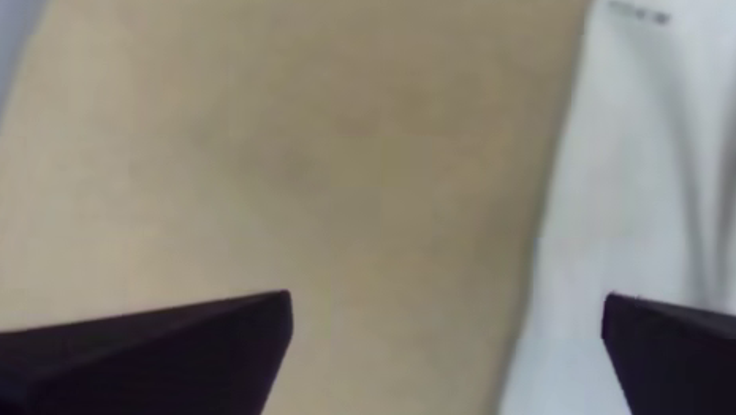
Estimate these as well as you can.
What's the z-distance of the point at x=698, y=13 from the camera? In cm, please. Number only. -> 13.0
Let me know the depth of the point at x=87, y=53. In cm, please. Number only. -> 22.2
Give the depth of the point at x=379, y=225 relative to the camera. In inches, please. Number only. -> 6.9
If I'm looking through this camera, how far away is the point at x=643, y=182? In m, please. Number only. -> 0.147
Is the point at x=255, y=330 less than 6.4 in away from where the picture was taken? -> Yes
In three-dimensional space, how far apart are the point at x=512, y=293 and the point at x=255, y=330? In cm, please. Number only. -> 9.4
